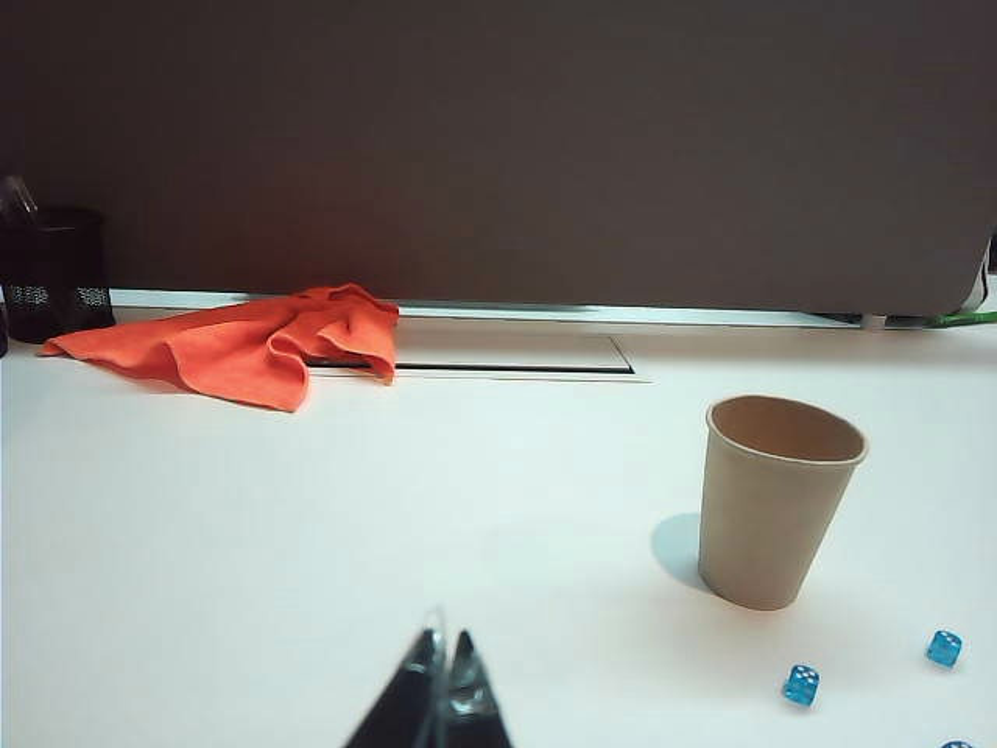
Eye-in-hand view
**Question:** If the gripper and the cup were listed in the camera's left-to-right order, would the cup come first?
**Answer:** no

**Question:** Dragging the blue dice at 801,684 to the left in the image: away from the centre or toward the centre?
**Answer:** toward the centre

